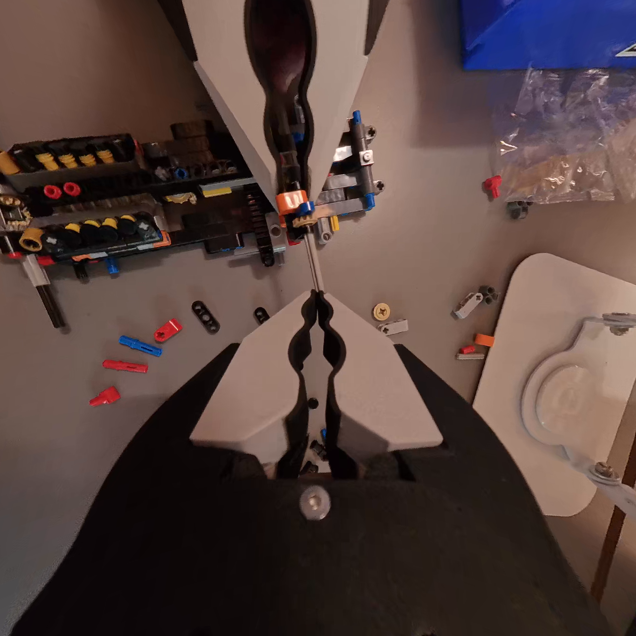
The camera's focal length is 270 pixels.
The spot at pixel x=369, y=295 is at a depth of 0.195 m.
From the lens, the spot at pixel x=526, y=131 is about 0.199 m away.
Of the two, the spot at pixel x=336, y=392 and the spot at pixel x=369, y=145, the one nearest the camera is the spot at pixel x=336, y=392.
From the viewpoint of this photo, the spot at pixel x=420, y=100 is 0.185 m away.
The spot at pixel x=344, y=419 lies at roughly 0.070 m from the camera.
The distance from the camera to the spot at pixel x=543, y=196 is 0.203 m.
